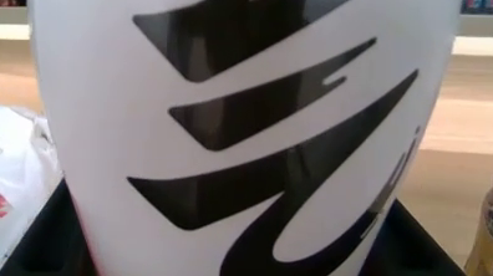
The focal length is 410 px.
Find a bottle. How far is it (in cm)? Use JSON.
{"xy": [234, 152], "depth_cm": 5.8}
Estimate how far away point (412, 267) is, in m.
0.083
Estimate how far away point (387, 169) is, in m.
0.067
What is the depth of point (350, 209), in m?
0.068
